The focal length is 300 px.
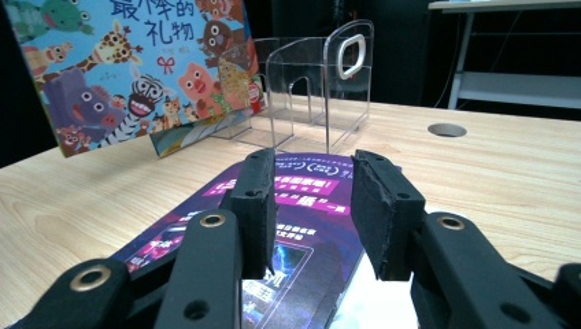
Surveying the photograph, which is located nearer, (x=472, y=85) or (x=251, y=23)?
(x=251, y=23)

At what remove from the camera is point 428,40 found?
1436 millimetres

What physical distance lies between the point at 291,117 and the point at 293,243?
0.837 feet

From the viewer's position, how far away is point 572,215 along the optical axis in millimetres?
254

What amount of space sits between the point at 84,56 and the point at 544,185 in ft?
1.619

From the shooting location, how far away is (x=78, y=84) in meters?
0.318

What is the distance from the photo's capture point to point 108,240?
0.905 ft

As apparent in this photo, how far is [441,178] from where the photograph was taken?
1.039 ft

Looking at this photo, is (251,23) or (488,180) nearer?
(488,180)

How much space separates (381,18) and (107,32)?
1.737 meters

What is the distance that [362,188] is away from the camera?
9.7 cm

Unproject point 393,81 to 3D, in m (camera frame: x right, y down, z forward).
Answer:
(0.612, -0.486, 1.746)

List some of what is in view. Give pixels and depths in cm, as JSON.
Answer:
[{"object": "glossy purple magazine", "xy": [288, 226], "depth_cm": 20.2}]

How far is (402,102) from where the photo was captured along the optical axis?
171.6cm

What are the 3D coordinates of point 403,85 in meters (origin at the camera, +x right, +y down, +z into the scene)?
(0.640, -0.442, 1.670)

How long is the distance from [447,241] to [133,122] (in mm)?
384

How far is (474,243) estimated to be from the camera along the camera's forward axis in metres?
0.063

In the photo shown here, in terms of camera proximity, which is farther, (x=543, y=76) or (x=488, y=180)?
(x=543, y=76)
